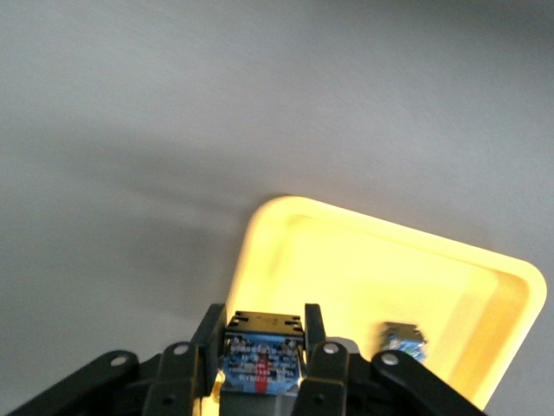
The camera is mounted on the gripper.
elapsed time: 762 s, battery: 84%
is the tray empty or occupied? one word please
occupied

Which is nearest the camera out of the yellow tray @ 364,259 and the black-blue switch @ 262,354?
I'd say the black-blue switch.

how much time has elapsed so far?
762 seconds have elapsed.

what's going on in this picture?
a black gripper is holding a small black and blue component near a yellow tray with a similar part in it, on a plain grey surface.

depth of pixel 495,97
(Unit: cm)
Approximately 27.4 cm.

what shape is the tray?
rectangular with rounded corners

